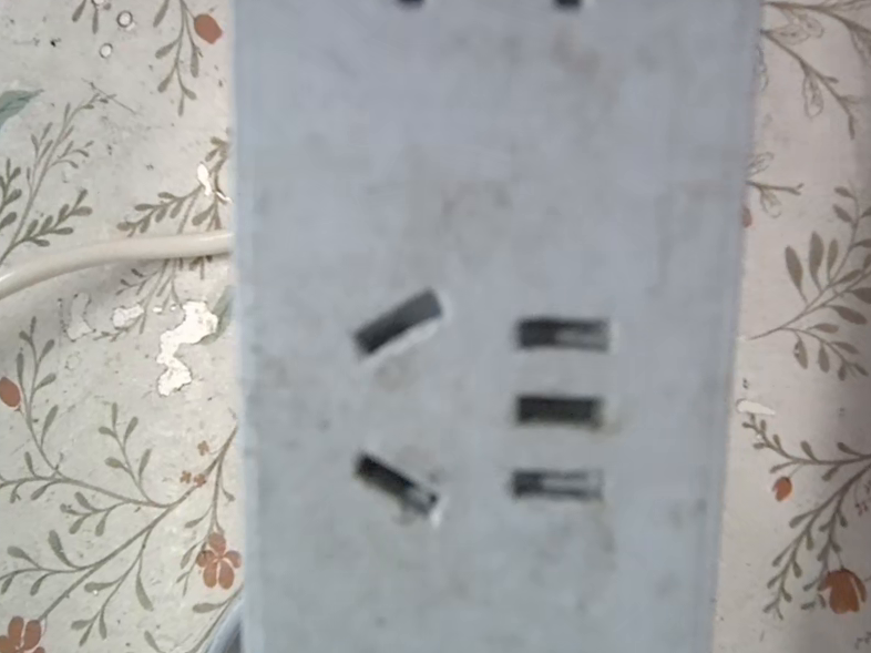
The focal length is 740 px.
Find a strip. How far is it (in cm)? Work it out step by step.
Location: (483, 201)
Opposite edges: (238, 348), (734, 348)
Size in pixels = 734 - 238 = 496 px
True size ≈ 4.0 cm
Distance = focal length * true size / size in pixels = 740 * 4.0 / 496 = 6.0 cm
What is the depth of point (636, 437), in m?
0.061
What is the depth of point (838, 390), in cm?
21.5
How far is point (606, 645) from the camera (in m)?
0.064
